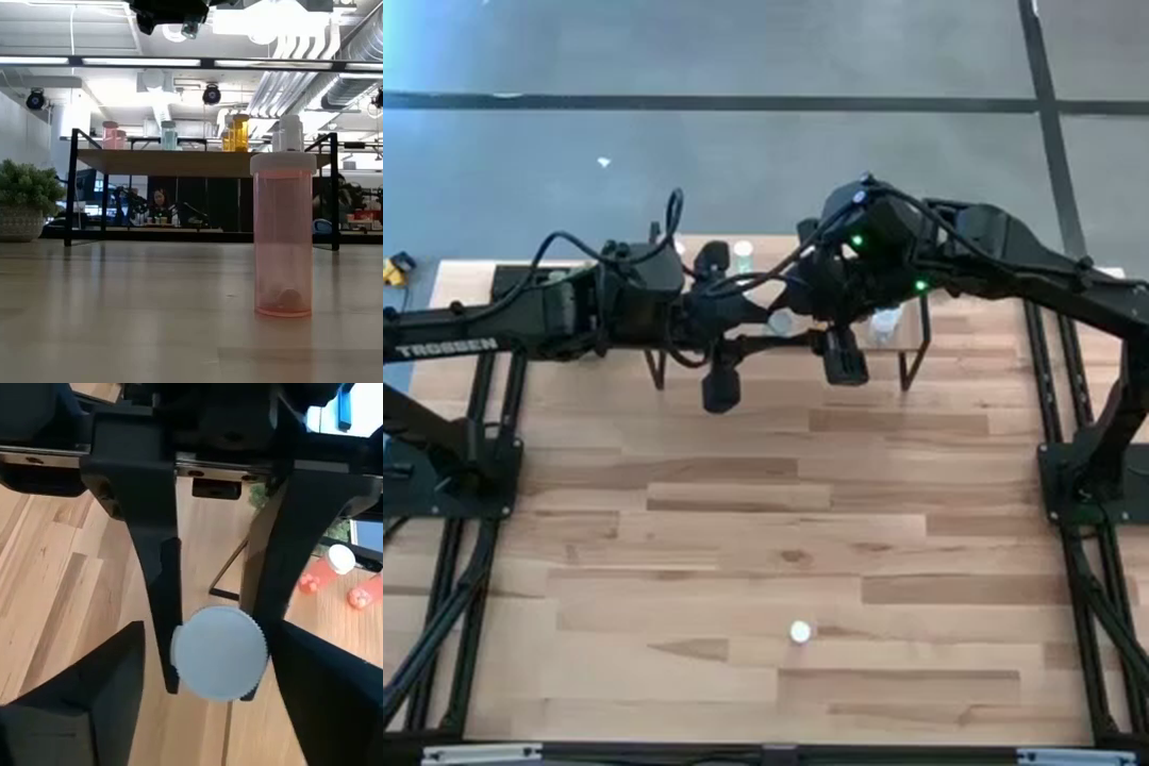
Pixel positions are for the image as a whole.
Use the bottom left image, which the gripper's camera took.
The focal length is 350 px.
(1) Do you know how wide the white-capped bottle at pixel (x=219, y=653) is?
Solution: 1 in.
